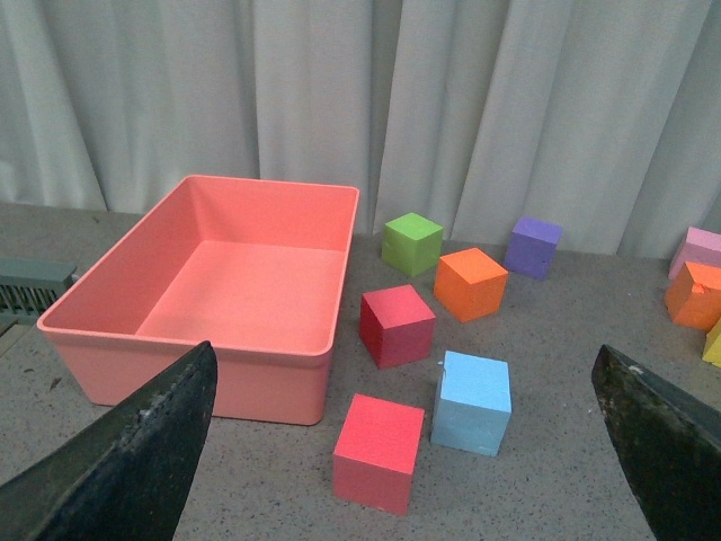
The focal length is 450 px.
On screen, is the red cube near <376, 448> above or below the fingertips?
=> below
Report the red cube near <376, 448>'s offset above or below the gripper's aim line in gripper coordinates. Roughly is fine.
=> 8 inches down
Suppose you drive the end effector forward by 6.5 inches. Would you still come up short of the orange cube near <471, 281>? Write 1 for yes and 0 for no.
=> 1
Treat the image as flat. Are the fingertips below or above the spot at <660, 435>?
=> above
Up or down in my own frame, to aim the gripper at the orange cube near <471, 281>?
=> down
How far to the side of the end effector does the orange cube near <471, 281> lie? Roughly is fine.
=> 5 inches to the right
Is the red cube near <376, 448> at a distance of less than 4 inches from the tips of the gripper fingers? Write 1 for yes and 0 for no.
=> 0
